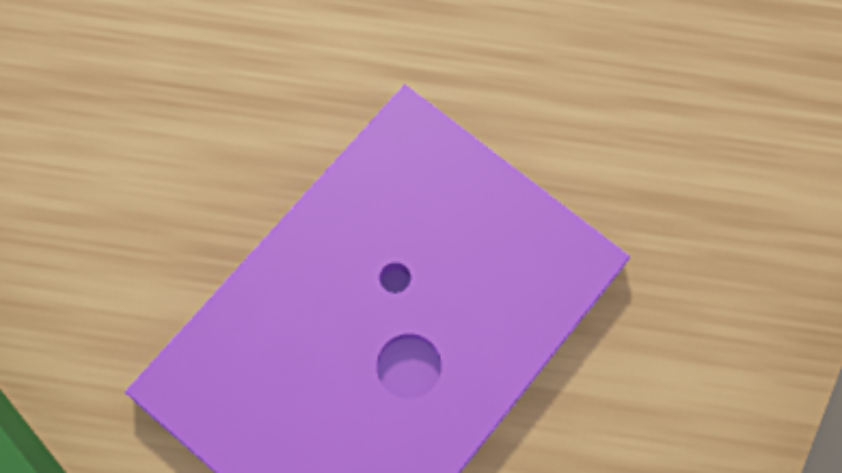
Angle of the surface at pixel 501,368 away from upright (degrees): 90
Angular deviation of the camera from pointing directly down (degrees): 16
